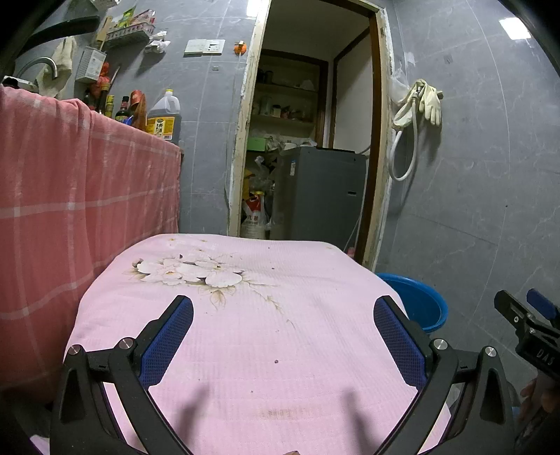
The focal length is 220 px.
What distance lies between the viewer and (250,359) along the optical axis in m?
0.156

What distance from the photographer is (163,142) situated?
490mm

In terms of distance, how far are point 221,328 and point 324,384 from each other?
108mm

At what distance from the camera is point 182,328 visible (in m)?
0.093

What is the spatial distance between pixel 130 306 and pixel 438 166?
110.2cm

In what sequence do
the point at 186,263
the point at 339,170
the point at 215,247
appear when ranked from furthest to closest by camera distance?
the point at 339,170 > the point at 215,247 > the point at 186,263

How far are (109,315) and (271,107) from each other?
2248mm

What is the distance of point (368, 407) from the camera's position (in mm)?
115

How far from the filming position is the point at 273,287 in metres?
0.265

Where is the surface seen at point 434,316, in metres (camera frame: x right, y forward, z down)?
(0.387, 0.414, 0.204)

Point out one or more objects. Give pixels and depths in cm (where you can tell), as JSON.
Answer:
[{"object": "oil jug", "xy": [165, 117], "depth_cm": 62.1}, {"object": "pink flowered cloth", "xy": [245, 315], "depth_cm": 20.9}, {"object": "red checked cloth", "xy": [70, 210]}]

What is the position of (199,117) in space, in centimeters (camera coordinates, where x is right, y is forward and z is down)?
(-32.9, 72.5, -47.8)

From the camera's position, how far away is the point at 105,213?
0.274 meters

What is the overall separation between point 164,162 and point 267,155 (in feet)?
4.428

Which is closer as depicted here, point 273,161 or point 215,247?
point 215,247

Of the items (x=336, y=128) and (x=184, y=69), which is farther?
(x=336, y=128)

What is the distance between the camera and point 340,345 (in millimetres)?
183

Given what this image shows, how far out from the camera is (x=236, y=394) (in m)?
0.122
